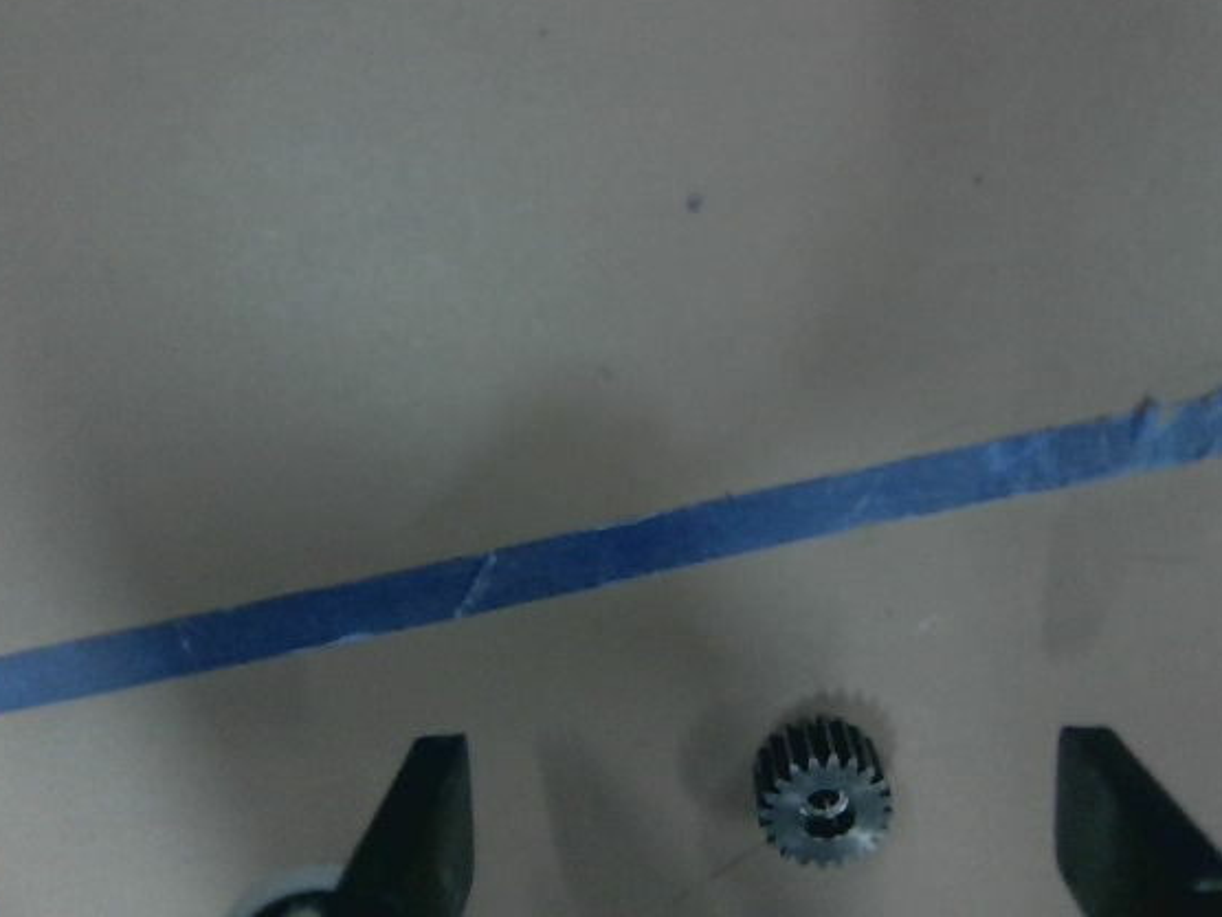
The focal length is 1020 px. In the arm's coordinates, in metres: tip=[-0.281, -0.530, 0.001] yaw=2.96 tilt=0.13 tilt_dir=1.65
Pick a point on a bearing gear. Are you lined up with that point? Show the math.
Bearing gear: at (820, 812)
Spot straight below the gripper: (750, 720)
Error right in the picture ≈ 0.011 m
Error up in the picture ≈ -0.013 m
Picture right, in the arm's axes = (cos(yaw), sin(yaw)) = (cos(2.96), sin(2.96)) = (-0.984, 0.181)
Picture up, in the arm's axes = (-sin(yaw), cos(yaw)) = (-0.181, -0.984)
Move = error right × picture right + error up × picture up = 0.011 × (-0.984, 0.181) + (-0.013) × (-0.181, -0.984) = (-0.008, 0.015) m
Target = tip + move = (-0.281, -0.530) + (-0.008, 0.015) = (-0.289, -0.515) m
Length of the move = √((-0.008)² + 0.015²) = 0.017 m
Lined up (within 0.02 m)? 0.017 < 0.02, so yes
